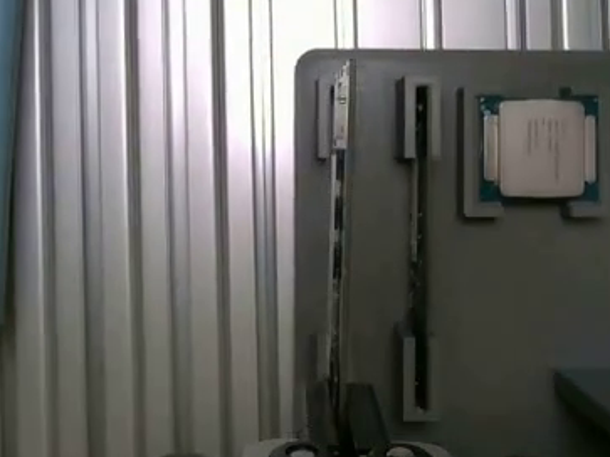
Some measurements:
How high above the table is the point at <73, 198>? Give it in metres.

~0.000 m.

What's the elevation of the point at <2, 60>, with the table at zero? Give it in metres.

~0.032 m.

